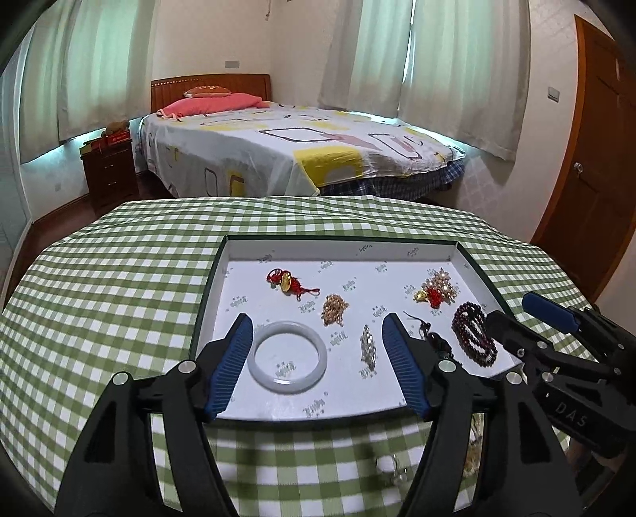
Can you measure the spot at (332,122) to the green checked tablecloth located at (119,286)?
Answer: Approximately 115.6cm
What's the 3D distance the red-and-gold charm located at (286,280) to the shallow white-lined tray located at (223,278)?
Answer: Approximately 7.4cm
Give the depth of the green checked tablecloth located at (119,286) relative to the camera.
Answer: Approximately 23.2cm
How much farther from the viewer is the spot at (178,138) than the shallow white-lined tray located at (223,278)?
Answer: Approximately 63.7cm
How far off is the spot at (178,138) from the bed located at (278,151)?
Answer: Approximately 75.0cm
